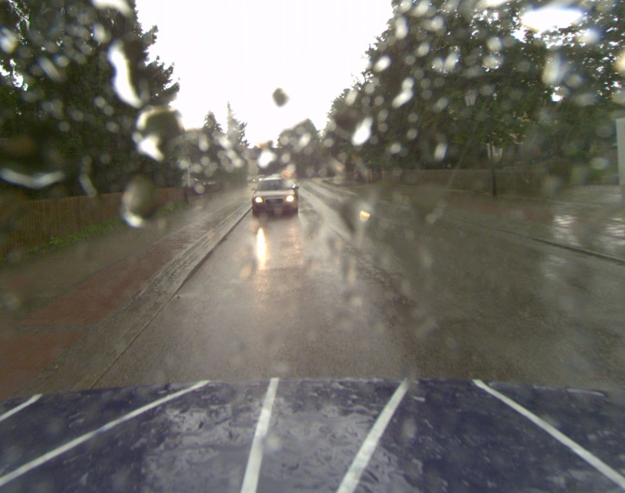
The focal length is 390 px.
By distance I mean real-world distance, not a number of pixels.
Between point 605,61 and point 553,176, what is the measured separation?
8.75 m

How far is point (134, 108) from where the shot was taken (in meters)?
12.6

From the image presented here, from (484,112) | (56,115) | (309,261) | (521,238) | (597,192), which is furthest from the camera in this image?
(484,112)

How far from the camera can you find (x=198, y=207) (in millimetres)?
20152

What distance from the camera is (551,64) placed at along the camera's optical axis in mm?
19298

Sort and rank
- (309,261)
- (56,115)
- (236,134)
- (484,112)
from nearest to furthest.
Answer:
1. (309,261)
2. (56,115)
3. (484,112)
4. (236,134)

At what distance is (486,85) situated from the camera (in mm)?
19971

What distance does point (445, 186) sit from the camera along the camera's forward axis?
21.2 meters

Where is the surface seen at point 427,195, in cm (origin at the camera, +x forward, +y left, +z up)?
(2019, -560, 263)

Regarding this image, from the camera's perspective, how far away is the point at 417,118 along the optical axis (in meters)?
23.3

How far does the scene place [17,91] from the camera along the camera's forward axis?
10.6 m

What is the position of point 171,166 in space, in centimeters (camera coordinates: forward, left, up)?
(1744, 657, 368)

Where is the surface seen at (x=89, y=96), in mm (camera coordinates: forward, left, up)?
(10047, 6303, 4177)

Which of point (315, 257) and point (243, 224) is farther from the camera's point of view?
point (243, 224)

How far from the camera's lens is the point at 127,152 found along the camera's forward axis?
12.3 metres

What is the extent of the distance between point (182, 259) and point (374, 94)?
80.9ft

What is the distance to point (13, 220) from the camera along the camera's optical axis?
6945 mm

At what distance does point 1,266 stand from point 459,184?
719 inches

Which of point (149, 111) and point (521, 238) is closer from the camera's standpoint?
point (521, 238)

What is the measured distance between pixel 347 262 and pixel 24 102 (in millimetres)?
9643

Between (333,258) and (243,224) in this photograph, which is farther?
(243,224)

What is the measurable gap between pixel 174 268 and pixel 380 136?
25.0m

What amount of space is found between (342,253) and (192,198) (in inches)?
621
